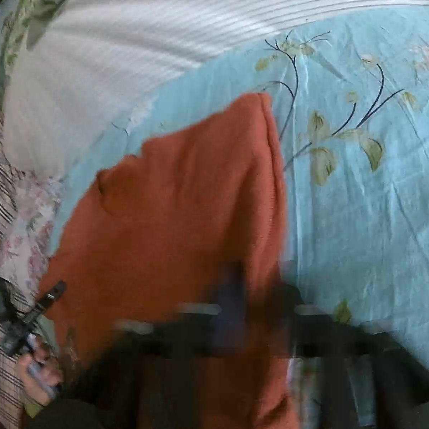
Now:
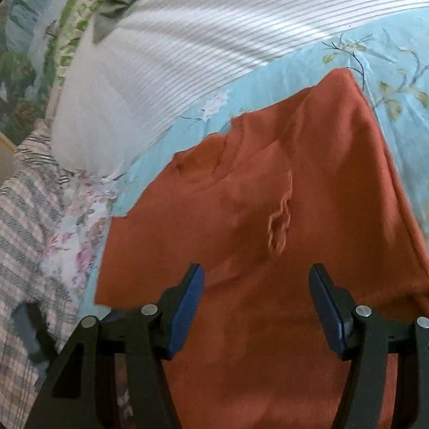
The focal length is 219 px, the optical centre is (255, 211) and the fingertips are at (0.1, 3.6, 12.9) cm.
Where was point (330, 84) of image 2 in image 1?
[232, 118]
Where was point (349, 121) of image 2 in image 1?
[236, 186]
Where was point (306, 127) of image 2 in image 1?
[194, 179]
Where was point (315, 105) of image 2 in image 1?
[207, 148]
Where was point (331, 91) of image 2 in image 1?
[229, 131]
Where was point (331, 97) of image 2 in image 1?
[227, 141]
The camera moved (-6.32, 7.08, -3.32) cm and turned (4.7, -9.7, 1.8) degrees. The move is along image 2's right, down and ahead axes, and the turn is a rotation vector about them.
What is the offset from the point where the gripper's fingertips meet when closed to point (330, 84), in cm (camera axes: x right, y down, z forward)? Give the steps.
Match in image 1: (232, 118)
Lens distortion: too large to triangulate
Depth by eye ≈ 17.1 cm
Right of the camera ≈ 7.0 cm
Down from the camera ≈ -11.8 cm
From the fingertips = (right, down, depth) - fingertips = (7.0, -11.8, 17.1) - (0.1, 3.6, 12.9) = (6.9, -15.4, 4.2) cm
Between the fingers? no
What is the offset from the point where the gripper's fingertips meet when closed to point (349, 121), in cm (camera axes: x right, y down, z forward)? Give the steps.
Match in image 1: (236, 186)
Lens distortion: too large to triangulate
Depth by eye ≈ 15.8 cm
Right of the camera ≈ 7.7 cm
Down from the camera ≈ -7.4 cm
From the fingertips = (right, down, depth) - fingertips = (7.7, -7.4, 15.8) - (0.1, 3.6, 12.9) = (7.6, -11.0, 2.9) cm
Between the fingers? no
